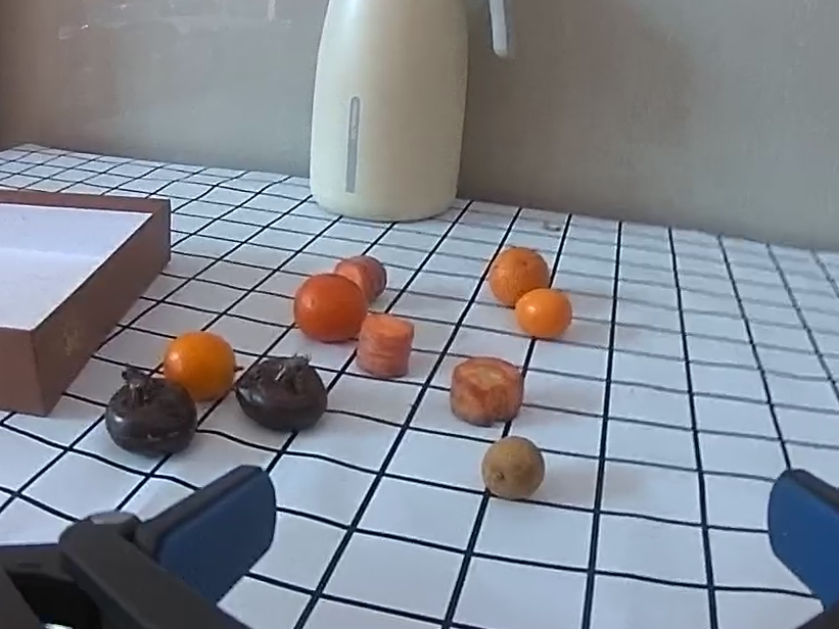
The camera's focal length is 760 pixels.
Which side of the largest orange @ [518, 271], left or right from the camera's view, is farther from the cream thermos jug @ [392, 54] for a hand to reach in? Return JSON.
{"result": "right"}

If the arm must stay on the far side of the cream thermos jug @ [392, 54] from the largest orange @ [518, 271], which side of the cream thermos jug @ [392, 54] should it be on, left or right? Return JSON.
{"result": "left"}

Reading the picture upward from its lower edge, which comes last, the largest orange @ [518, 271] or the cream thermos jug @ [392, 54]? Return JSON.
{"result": "the cream thermos jug"}

